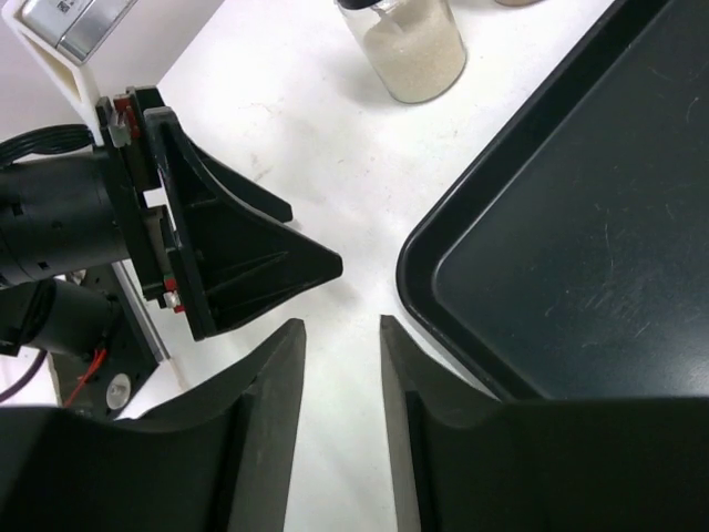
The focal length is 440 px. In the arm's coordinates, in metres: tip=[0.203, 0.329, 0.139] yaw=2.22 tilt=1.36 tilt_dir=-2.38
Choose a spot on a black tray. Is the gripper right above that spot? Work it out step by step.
Black tray: at (557, 268)
Going straight down, the gripper lands at: (450, 387)
Error right in the image: about 0.067 m
Error up in the image: about 0.056 m
Image right, in the arm's axes = (cos(yaw), sin(yaw)) = (cos(2.22), sin(2.22)) = (-0.605, 0.797)
Image up, in the arm's axes = (-sin(yaw), cos(yaw)) = (-0.797, -0.605)
Move = error right * image right + error up * image up = 0.067 * (-0.605, 0.797) + 0.056 * (-0.797, -0.605) = (-0.085, 0.020) m
Target = tip + move = (0.203, 0.329) + (-0.085, 0.020) = (0.118, 0.349) m
Distance to move = sqrt((-0.085)^2 + 0.020^2) = 0.087 m
Lined up (within 0.02 m)? 0.087 >= 0.02, so no
